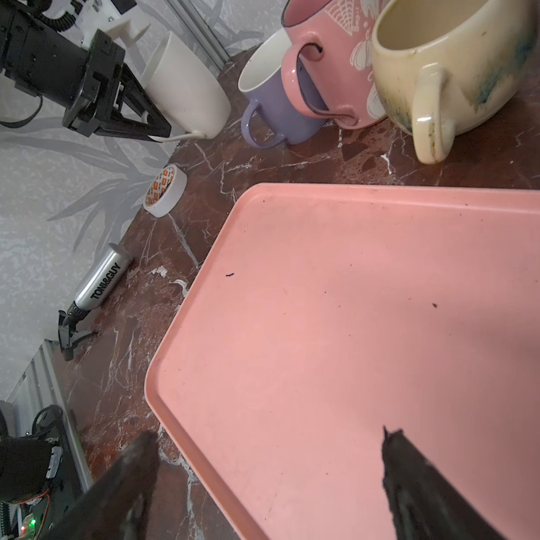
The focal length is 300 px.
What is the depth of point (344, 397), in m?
0.215
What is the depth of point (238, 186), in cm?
43.1
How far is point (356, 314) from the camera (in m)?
0.236
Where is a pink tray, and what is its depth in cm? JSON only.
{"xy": [495, 321], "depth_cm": 18.0}
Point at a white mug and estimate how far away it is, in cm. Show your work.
Position in the image: (180, 83)
Edge pixels: (145, 92), (217, 81)
Size in pixels = √((217 − 145)² + (92 − 81)²) = 73 px
Physical size ≈ 8.8 cm
Depth = focal length × physical size ÷ size in pixels = 300 × 8.8 ÷ 73 = 36.2 cm
